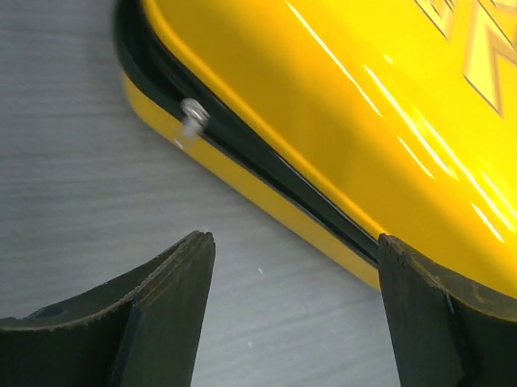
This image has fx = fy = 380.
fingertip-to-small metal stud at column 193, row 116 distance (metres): 0.147
